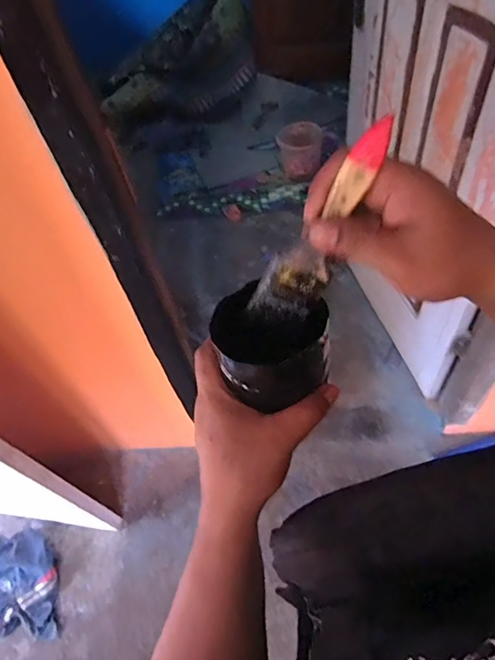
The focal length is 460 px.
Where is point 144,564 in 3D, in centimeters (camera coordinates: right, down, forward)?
(-29.4, 66.5, 130.5)

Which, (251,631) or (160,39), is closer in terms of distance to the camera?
(251,631)

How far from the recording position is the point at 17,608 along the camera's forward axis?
123.7 centimetres

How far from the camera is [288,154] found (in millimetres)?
2106

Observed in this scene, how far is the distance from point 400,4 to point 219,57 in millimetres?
1666

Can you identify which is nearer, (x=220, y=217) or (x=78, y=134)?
(x=78, y=134)

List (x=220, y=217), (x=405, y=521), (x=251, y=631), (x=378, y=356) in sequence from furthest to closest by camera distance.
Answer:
(x=220, y=217) > (x=378, y=356) > (x=251, y=631) > (x=405, y=521)

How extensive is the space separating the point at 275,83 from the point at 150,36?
0.674 meters

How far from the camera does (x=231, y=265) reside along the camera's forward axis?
1.840 meters

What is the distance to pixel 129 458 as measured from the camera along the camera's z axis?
4.755 feet

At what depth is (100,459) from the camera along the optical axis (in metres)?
1.426

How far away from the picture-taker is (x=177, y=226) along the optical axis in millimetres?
2046

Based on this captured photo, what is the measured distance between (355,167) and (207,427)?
0.210 metres

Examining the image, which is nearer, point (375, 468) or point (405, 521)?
point (405, 521)

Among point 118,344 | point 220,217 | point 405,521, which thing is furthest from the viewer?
point 220,217

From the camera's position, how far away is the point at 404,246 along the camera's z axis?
0.272m

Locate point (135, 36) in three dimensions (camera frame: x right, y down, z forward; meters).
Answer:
(-0.570, -1.490, 2.336)

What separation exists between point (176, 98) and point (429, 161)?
6.216 feet

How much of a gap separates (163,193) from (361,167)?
2102mm

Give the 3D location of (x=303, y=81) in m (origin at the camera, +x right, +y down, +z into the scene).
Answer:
(0.305, -1.342, 2.482)

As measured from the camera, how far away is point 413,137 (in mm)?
1093

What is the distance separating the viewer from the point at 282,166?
221.2 cm

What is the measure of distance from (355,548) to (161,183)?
2.179 metres
